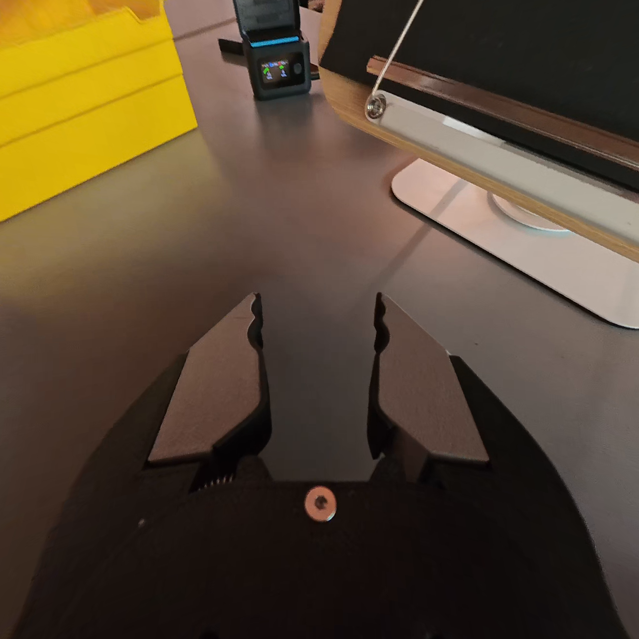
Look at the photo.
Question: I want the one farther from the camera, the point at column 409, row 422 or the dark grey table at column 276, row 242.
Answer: the dark grey table at column 276, row 242

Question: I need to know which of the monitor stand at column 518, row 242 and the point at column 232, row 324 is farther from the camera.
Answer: the monitor stand at column 518, row 242

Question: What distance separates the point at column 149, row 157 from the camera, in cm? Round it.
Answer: 30 cm

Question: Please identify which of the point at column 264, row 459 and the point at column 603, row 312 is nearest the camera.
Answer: the point at column 264, row 459

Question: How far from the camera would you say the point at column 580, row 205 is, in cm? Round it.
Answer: 11 cm

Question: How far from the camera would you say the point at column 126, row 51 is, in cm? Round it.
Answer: 24 cm

